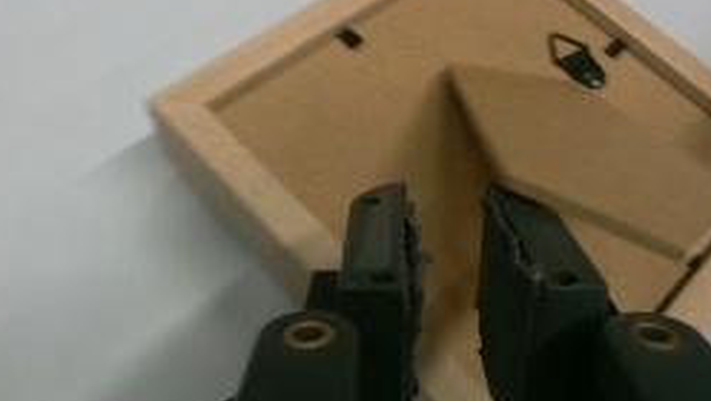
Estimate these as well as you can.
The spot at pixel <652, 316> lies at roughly 7 cm from the camera.
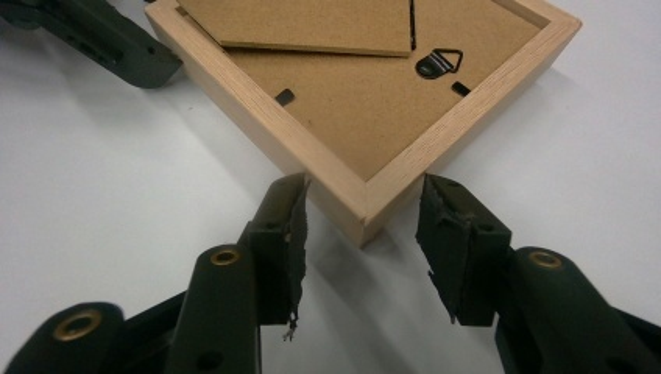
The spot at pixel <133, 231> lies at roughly 12 cm from the camera.
